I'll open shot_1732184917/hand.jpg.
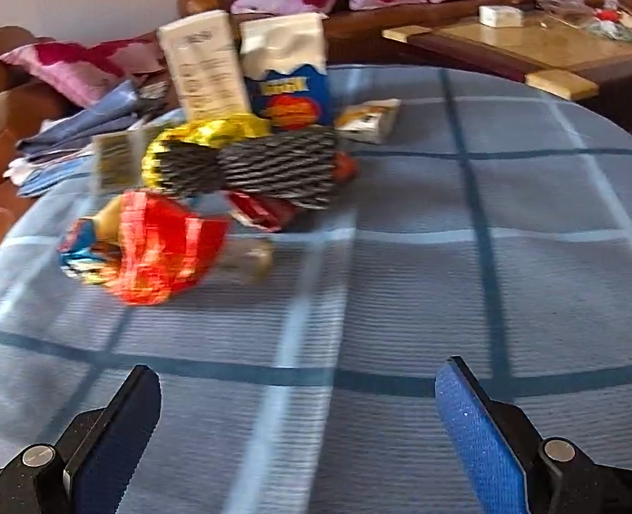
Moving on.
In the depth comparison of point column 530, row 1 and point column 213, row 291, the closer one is point column 213, row 291.
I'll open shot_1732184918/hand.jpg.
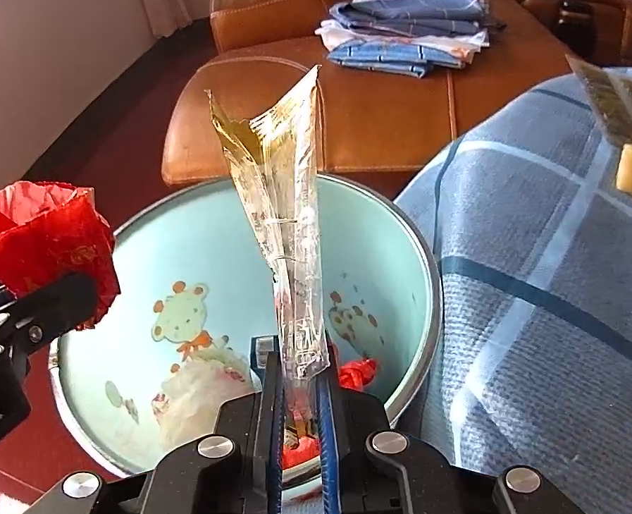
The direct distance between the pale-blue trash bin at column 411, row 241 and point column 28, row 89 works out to 1.821 meters.
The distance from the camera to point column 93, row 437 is 0.177 meters.
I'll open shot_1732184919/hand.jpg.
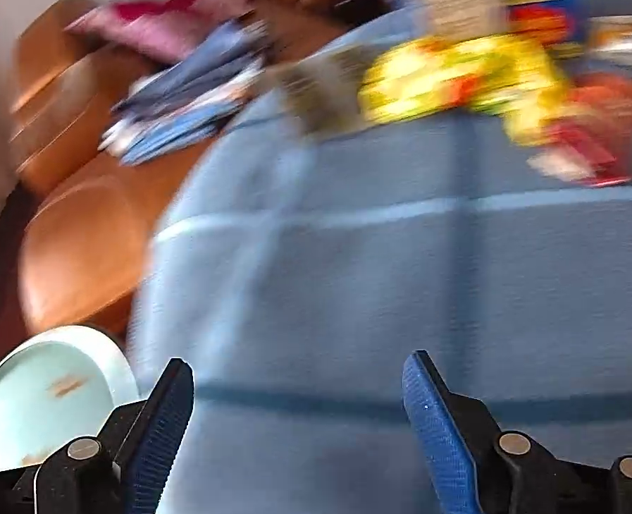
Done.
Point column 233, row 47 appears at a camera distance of 0.921 meters.
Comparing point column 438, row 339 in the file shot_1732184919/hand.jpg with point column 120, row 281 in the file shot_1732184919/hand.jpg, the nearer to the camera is point column 438, row 339 in the file shot_1732184919/hand.jpg.
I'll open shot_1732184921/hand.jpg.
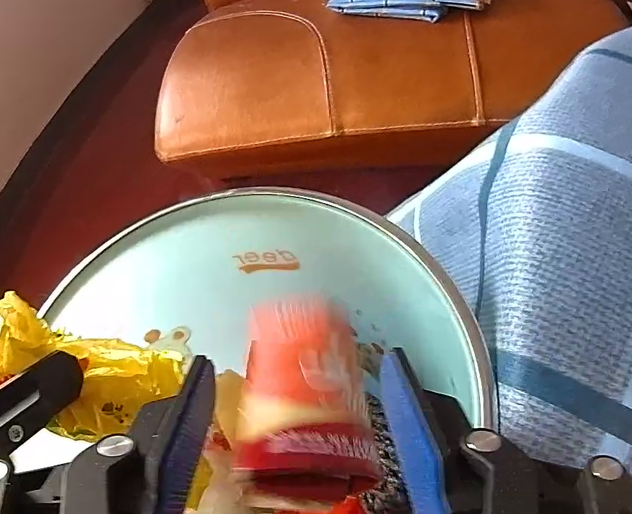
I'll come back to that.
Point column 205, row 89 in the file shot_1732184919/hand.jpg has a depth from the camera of 0.883 meters.
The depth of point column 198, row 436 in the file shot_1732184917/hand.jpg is 0.178 meters.
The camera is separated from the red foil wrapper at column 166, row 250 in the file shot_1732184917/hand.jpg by 0.220 meters.
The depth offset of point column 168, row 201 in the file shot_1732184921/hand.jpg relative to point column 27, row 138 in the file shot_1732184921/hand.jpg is -0.246 meters.
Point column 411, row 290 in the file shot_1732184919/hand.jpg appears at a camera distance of 0.184 meters.
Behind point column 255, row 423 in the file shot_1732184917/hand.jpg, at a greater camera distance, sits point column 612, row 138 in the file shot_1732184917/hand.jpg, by 0.129 meters.
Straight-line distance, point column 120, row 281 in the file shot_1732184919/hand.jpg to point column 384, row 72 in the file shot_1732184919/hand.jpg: 0.716 meters.
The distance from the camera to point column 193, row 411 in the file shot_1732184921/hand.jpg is 0.096 meters.
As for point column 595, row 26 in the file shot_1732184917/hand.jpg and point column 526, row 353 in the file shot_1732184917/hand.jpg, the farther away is point column 595, row 26 in the file shot_1732184917/hand.jpg.
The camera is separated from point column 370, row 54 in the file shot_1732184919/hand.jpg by 0.326 meters.
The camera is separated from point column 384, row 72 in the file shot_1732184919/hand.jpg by 0.242 meters.
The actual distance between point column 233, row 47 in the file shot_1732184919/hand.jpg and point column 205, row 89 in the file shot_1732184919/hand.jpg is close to 0.138 meters.
